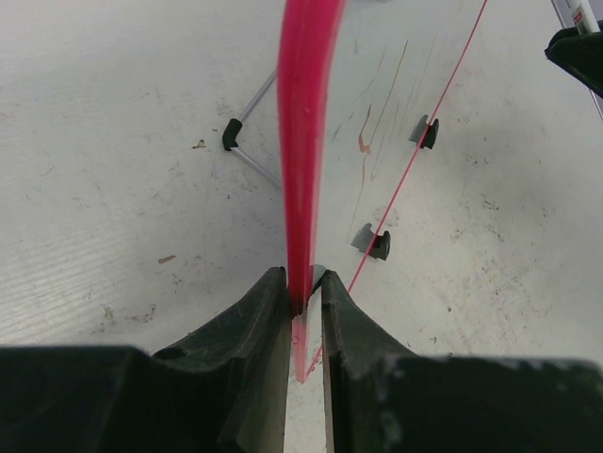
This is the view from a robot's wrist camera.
Does the spot at 466,189 lie beyond 19 centimeters of the camera? Yes or no? yes
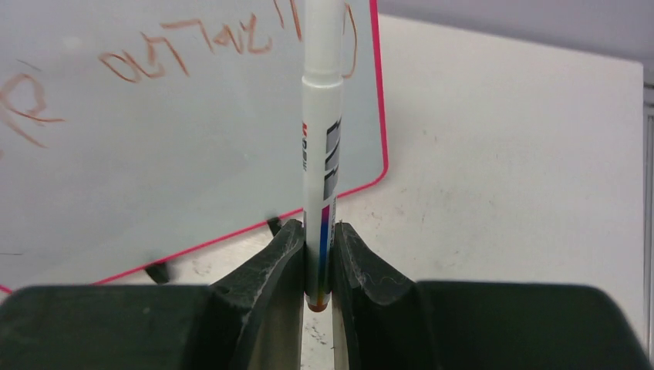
Does the spot at 332,259 lie beyond 5.2 centimeters of the camera? Yes or no? yes
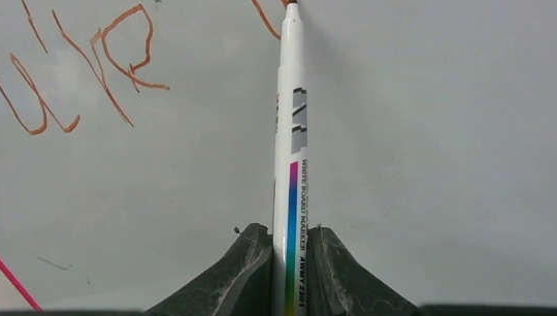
Does the spot at 501,31 lie beyond 8.4 centimeters of the camera? Yes or no? yes
